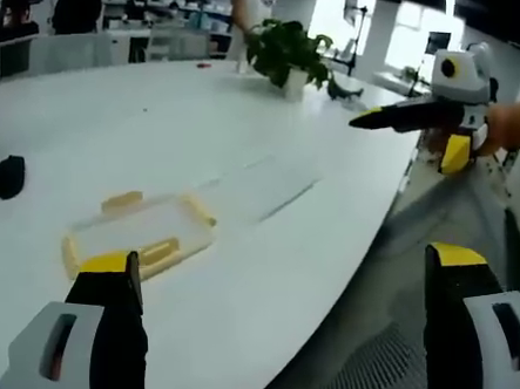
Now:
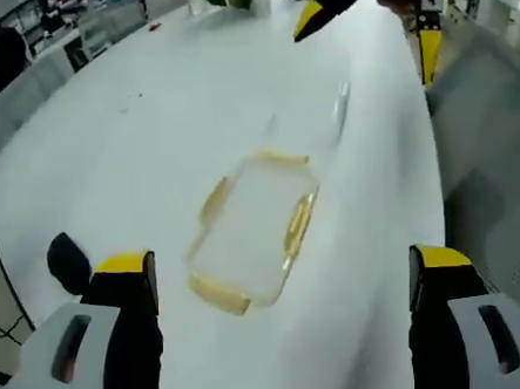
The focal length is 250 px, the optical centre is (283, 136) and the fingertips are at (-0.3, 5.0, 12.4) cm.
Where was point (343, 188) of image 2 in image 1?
[225, 260]
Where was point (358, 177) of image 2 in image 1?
[246, 260]
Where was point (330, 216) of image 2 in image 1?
[194, 272]
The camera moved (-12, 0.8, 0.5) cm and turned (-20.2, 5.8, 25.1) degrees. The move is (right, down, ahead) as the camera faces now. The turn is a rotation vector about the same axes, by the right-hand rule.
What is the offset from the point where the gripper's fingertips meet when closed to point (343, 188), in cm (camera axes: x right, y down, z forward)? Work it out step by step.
In image 1: (225, 260)
Lens distortion: large, but it mostly cancels out here
With the camera's turn undone = (225, 260) rotated by (20.2, -5.8, -25.1) degrees = (242, 183)
Disparity in x = 242 - 343 = -101 px
Pixels from centre = 242 - 283 = -41 px
Depth = (focal length * move right - pixels from centre * move ahead) / disparity = (250 * (-12) - (-41) * 0.5) / (-101) = (-3000 - (-20.5)) / (-101) = -2979.5 / (-101) = 29.5 cm
Right of the camera ~ 7.3 cm
Down from the camera ~ 6.3 cm
From the fingertips = (right, down, depth) - fingertips = (7.3, 6.3, 29.5) - (-0.3, 5.0, 12.4) = (7.6, 1.3, 17.1) cm
Would the fingertips close on that exact spot? no
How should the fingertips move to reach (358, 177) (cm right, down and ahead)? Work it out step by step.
In image 1: (246, 260)
Lens distortion: large, but it mostly cancels out here
With the camera's turn undone = (246, 260) rotated by (20.2, -5.8, -25.1) degrees = (259, 175)
Disparity in x = 259 - 358 = -99 px
Pixels from centre = 259 - 283 = -24 px
Depth = (focal length * move right - pixels from centre * move ahead) / disparity = (250 * (-12) - (-24) * 0.5) / (-99) = (-3000 - (-12)) / (-99) = -2988 / (-99) = 30.2 cm
Right of the camera ~ 9.5 cm
Down from the camera ~ 5.1 cm
From the fingertips = (right, down, depth) - fingertips = (9.5, 5.1, 30.2) - (-0.3, 5.0, 12.4) = (9.8, 0.1, 17.8) cm
Would the fingertips close on that exact spot? no
